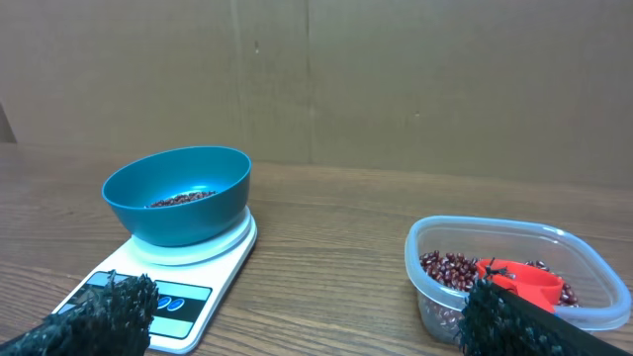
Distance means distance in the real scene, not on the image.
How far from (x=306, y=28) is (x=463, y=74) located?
0.272 meters

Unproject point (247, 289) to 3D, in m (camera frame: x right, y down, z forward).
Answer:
(-0.072, 0.123, 0.349)

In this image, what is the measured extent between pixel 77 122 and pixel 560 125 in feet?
3.279

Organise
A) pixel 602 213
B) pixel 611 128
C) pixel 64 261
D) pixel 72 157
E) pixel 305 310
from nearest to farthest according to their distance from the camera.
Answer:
pixel 305 310 → pixel 64 261 → pixel 602 213 → pixel 611 128 → pixel 72 157

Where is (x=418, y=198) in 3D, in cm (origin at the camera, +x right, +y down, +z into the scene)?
(17.0, 3.5, 52.1)

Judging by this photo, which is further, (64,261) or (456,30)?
(456,30)

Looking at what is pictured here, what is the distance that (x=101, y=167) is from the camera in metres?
0.674

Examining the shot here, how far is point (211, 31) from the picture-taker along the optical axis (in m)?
0.591

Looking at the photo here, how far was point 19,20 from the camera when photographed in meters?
0.687

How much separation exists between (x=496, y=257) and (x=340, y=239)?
181 millimetres

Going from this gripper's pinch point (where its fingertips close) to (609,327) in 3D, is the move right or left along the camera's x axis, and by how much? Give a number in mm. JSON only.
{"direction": "right", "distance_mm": 203}

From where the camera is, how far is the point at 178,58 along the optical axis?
630 millimetres

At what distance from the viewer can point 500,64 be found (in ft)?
1.637

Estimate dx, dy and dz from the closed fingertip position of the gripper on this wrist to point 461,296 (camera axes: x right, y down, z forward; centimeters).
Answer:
(11.0, 5.4, 14.2)

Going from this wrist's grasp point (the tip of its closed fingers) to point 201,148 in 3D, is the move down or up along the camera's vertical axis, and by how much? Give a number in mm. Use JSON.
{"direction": "up", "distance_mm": 74}

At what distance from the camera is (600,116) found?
1.627ft

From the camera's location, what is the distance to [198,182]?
46.0cm

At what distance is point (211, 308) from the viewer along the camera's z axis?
11.97 inches

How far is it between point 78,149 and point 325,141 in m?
0.625

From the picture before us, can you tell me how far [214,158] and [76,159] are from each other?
1.568 ft

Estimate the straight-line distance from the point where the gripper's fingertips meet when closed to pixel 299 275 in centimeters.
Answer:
28.2

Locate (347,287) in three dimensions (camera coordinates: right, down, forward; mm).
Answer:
(37, 120, 348)

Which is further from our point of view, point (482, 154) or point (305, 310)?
point (482, 154)

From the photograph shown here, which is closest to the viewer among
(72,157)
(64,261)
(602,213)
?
(64,261)

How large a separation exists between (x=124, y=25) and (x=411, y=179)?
0.633 meters

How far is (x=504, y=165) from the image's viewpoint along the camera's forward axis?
1.846 ft
